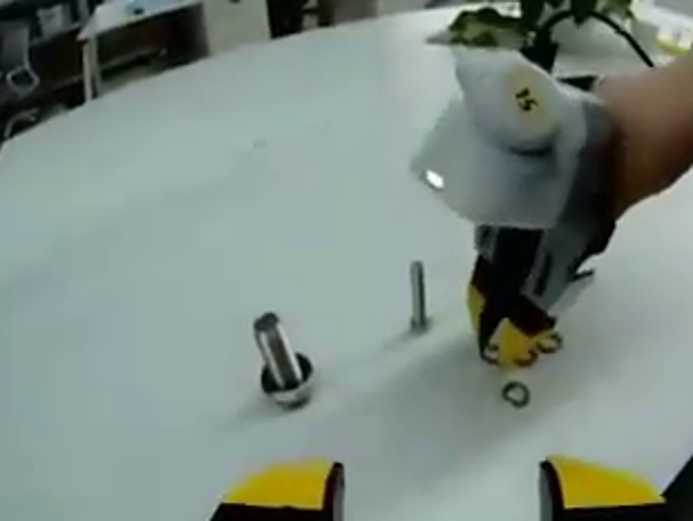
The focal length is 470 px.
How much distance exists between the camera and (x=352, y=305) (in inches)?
14.43

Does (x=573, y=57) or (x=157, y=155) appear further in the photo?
(x=573, y=57)

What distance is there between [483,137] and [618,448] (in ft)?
0.69

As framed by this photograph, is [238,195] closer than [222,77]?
Yes

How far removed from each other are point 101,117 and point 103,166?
0.918ft

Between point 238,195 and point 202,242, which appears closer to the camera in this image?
point 202,242

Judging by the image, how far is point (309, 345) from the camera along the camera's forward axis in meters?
0.34

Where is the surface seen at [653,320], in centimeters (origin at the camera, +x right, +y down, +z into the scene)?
(23.4, 4.8, 30.6)

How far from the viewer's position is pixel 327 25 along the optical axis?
146.03 inches

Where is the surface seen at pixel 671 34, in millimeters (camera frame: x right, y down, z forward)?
(895, -658, 998)

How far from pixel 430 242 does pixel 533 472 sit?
225mm

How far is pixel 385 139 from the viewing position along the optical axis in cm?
58.0

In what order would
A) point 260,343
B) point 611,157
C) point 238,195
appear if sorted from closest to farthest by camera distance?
point 611,157, point 260,343, point 238,195

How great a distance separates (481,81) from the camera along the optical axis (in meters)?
0.16

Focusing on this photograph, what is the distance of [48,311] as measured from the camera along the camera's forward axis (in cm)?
40.8

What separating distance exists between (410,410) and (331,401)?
0.05m

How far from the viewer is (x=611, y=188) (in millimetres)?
202

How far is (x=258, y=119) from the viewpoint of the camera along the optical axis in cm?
68.6

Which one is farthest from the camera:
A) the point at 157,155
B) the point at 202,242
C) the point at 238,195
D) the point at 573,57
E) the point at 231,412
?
the point at 573,57

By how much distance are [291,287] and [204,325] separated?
0.261 ft

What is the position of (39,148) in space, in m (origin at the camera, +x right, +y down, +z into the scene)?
(-0.632, -0.214, 0.789)

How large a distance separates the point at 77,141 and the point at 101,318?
1.779 feet

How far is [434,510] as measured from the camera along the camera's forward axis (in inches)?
9.24
